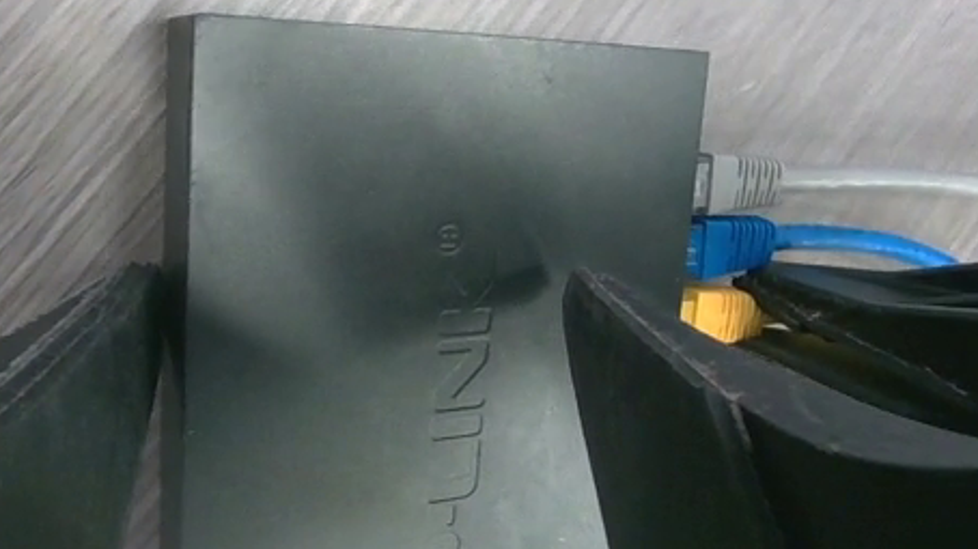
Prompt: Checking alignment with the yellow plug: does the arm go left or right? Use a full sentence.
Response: In this image, the yellow plug sits on the gripper's right.

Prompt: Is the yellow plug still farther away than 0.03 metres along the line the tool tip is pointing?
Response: Nope

